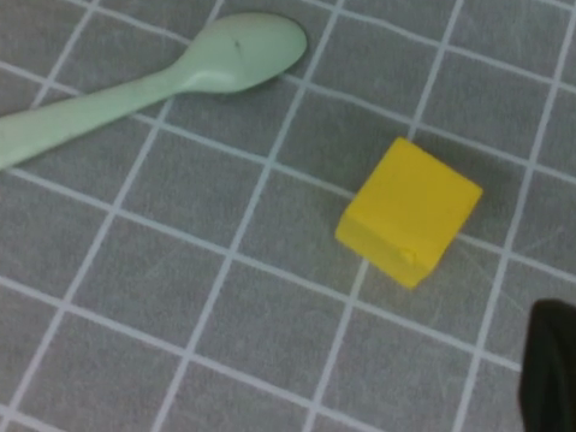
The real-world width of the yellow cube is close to 3.4 centimetres.
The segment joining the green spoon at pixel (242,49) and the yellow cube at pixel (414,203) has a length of 9.6 centimetres.
